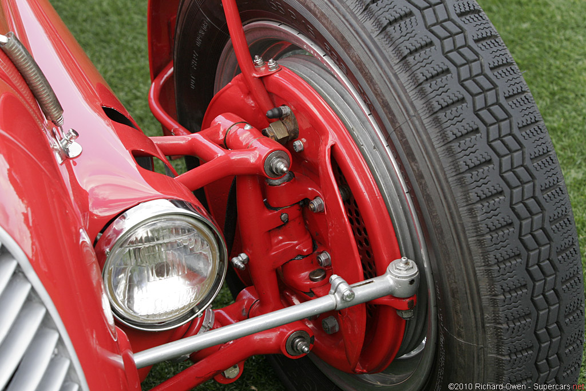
what is distance between the headlight lens located at (162, 264) and the chrome headlight rim located at (142, 220)
Answer in a sentence.

It's about 7.0 centimeters.

Q: distance between the silver tie rod located at (333, 301) and the red tubular frame member located at (219, 157)? Tell me briefly.

roughly 26.7 centimeters

Give me the width of the headlight lens, please. Tell me briefly.

Looks like 15.3 centimeters.

Determine whether the chrome headlight rim located at (142, 220) is narrower than 20 centimeters. Return a boolean.

true

At what distance from the camera does the silver tie rod located at (333, 301) appear? Answer in a sentence.

It's 104.0 centimeters away.

